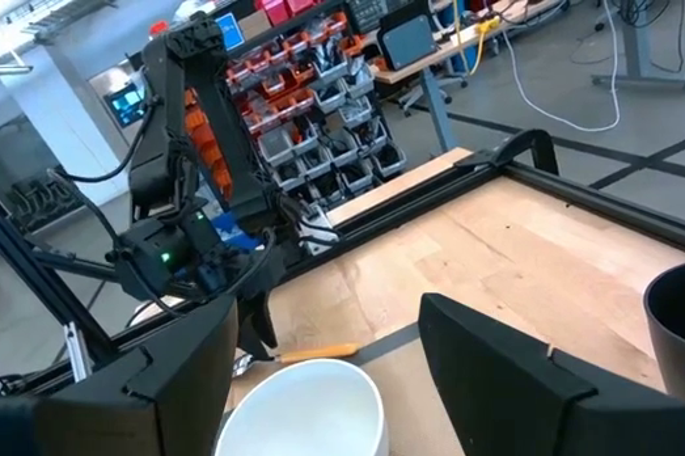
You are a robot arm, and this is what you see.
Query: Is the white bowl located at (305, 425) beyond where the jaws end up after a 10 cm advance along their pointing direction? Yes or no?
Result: Yes
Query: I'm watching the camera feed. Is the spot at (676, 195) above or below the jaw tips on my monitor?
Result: Above
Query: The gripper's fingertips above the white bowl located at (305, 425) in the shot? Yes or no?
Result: Yes
